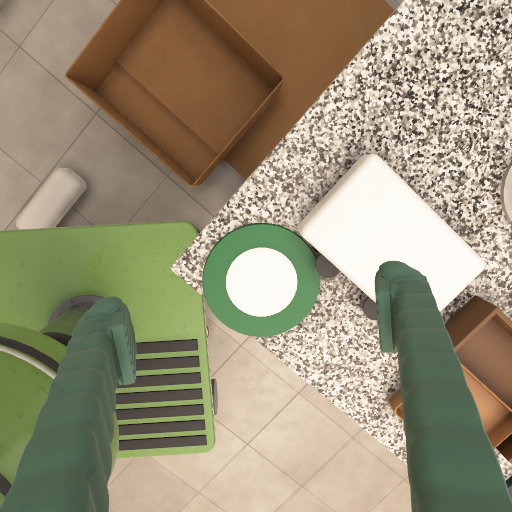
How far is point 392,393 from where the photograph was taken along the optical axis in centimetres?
65.5

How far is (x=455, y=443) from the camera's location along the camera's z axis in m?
0.087

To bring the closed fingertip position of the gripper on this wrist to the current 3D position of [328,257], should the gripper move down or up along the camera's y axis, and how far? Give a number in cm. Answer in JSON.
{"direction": "up", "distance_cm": 3.1}

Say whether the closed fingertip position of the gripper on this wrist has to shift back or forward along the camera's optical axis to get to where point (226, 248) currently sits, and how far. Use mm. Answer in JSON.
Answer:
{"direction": "forward", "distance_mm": 356}

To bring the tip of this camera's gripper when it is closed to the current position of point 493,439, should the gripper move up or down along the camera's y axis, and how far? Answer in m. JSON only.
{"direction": "down", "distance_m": 0.272}

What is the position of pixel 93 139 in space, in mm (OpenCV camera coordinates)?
(-541, -388, 1295)

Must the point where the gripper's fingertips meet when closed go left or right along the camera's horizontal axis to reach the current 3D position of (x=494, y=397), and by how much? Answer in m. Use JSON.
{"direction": "right", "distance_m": 0.399}

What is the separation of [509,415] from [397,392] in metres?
0.199

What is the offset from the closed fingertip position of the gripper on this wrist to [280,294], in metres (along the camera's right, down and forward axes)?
(0.039, 0.027, 0.372)

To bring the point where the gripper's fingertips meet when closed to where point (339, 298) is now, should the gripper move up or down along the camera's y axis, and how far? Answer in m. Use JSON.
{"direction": "down", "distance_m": 0.035}

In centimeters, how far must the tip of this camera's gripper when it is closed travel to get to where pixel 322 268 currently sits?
35.2

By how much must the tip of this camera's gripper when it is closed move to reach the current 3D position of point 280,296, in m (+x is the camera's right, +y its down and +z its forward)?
(0.039, 0.030, 0.372)

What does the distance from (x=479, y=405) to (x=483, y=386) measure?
3.8 centimetres

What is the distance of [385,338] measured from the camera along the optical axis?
192 mm

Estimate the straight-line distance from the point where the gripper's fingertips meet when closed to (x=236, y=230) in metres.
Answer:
0.359

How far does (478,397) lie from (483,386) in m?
0.024

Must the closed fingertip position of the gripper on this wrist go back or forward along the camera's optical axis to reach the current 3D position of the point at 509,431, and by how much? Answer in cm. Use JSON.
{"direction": "forward", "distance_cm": 40.3}

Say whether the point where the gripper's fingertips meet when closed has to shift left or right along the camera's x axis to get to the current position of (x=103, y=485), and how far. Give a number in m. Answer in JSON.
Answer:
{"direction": "left", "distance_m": 0.042}

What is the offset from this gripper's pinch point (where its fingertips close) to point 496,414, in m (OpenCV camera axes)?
(0.408, 0.235, 0.427)

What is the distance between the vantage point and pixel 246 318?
612 mm
